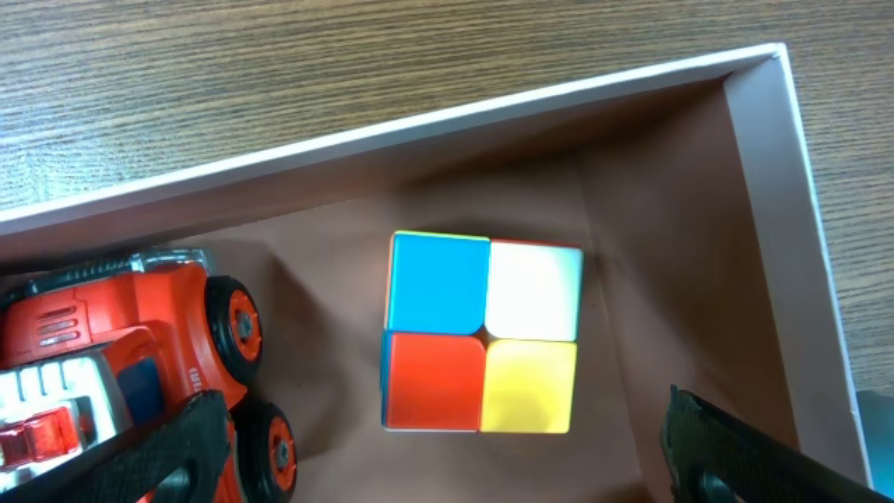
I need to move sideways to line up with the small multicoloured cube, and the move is 0.01 metres right.
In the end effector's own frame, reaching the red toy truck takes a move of 0.08 metres left, 0.01 metres up and 0.02 metres forward.
